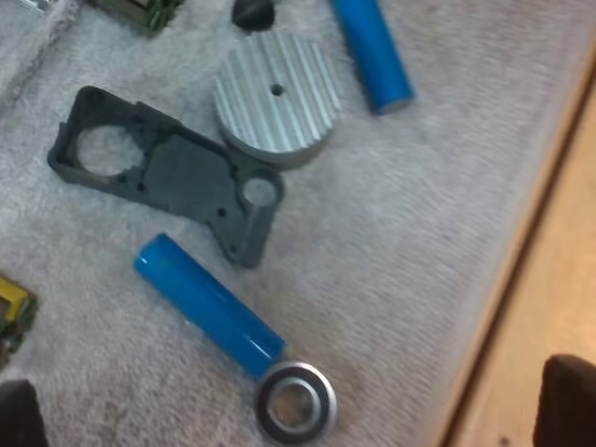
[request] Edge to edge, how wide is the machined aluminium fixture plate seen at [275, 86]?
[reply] Just about 1.8 inches.
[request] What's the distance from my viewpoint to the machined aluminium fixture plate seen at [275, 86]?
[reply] It's about 9.6 inches away.
